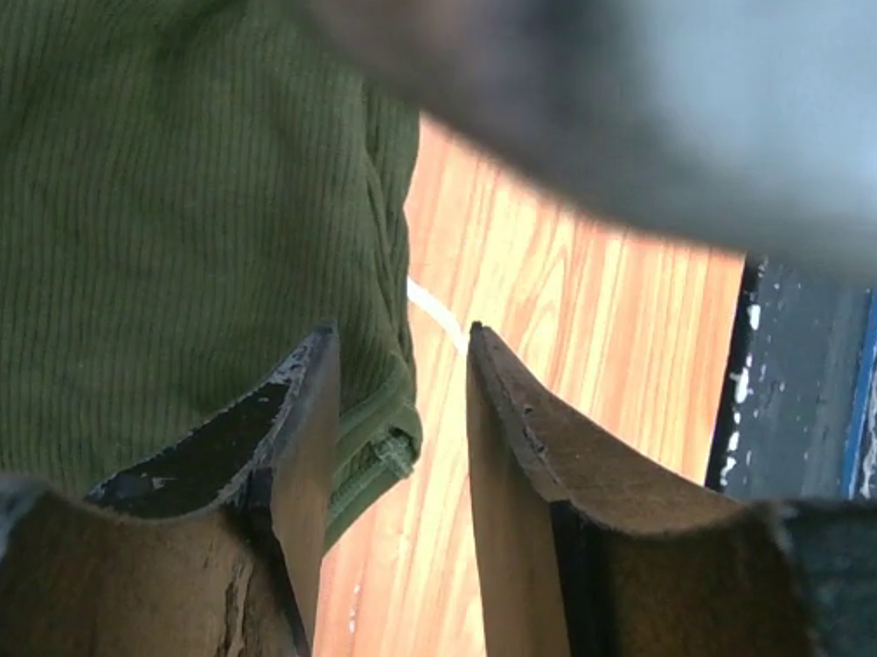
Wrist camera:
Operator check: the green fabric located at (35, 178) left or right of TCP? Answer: left
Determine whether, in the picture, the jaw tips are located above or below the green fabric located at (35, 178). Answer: below
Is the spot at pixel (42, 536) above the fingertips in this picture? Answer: nope
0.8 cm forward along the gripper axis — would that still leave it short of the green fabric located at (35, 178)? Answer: yep
